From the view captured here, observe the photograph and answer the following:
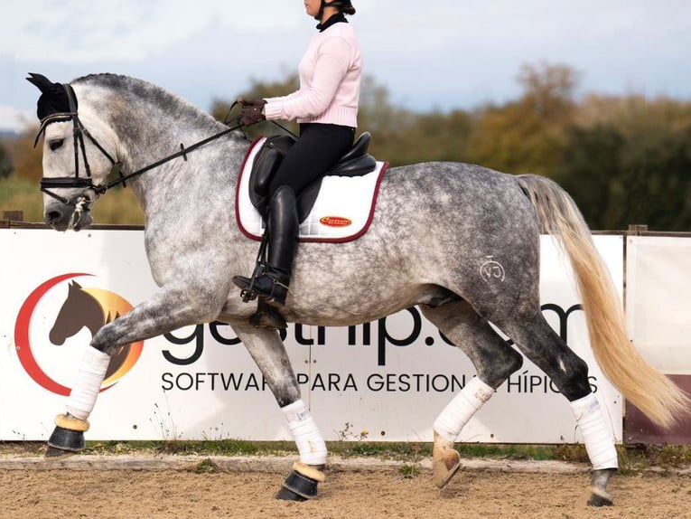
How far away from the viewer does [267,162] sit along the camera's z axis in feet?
35.1

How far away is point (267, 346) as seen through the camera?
37.5 feet

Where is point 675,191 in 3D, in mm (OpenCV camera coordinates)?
(6599, -1365, 36595)

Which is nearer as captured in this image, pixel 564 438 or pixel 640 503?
pixel 640 503

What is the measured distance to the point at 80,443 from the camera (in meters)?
10.3

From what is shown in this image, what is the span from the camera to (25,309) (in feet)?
45.7

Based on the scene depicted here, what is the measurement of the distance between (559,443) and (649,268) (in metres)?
1.52

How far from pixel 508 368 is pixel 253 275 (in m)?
2.02

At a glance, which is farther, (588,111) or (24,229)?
(588,111)

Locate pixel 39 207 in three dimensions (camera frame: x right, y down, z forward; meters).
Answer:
(-4.28, -0.73, 25.56)

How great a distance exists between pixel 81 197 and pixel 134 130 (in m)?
0.60

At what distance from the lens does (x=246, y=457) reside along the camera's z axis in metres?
13.5

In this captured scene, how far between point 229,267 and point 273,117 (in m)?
0.92

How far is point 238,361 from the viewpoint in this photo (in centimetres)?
1398

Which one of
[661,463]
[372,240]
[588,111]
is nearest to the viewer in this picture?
[372,240]

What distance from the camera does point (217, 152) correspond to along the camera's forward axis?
11.2 m

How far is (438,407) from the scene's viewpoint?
14.0m

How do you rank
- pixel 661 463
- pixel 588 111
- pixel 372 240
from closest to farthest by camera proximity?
pixel 372 240, pixel 661 463, pixel 588 111

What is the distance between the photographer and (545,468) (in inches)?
521

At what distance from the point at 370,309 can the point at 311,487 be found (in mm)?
1242

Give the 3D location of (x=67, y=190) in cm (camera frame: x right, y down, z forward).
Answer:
(-165, -41, 1085)

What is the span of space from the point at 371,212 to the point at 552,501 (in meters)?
2.25
